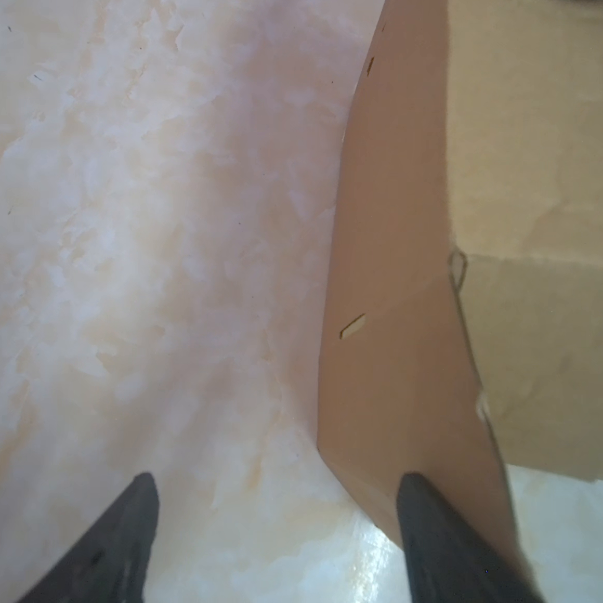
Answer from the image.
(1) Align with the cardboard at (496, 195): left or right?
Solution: Right
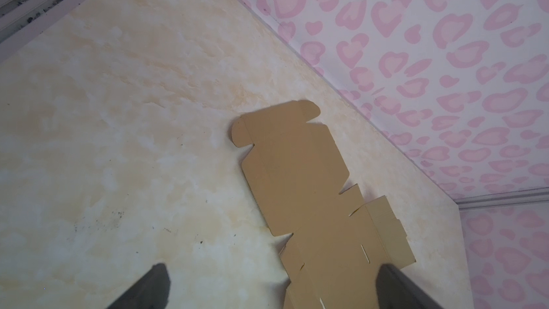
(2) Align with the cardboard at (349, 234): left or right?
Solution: Right
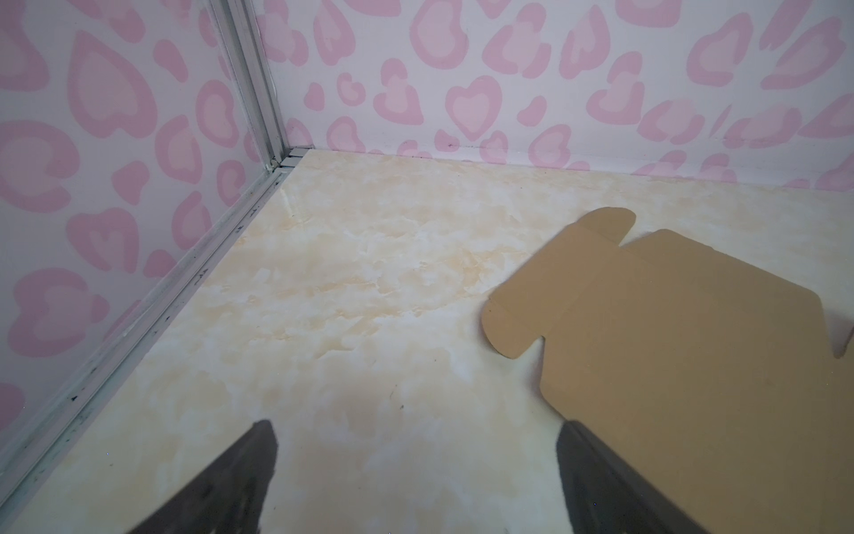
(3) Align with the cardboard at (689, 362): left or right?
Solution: Right
